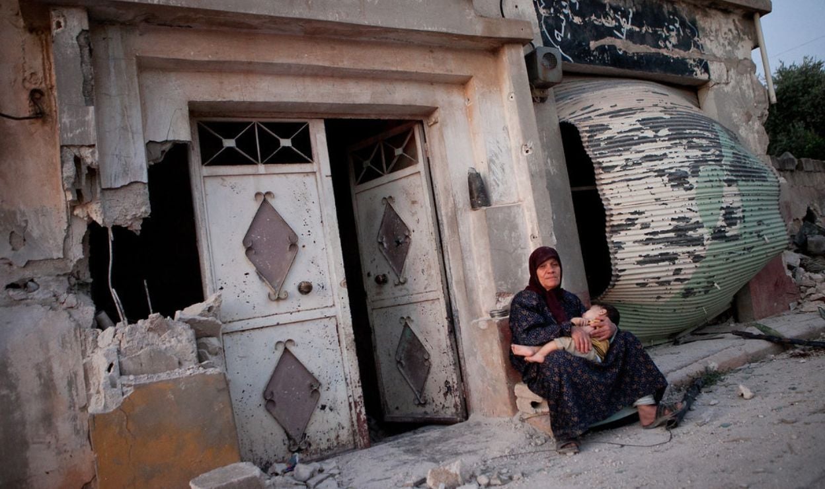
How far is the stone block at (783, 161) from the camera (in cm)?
855.5
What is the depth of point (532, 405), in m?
4.000
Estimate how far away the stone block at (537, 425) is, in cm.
396.3
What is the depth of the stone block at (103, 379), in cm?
293.0
